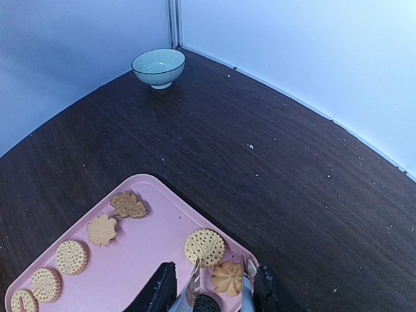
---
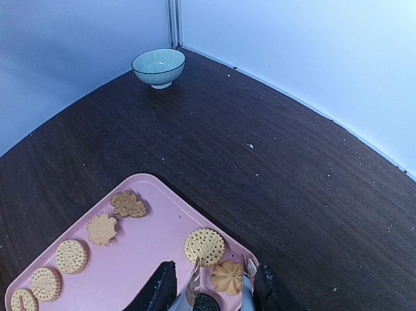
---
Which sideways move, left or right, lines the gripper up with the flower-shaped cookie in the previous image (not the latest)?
left

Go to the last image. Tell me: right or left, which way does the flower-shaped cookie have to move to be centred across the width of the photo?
right

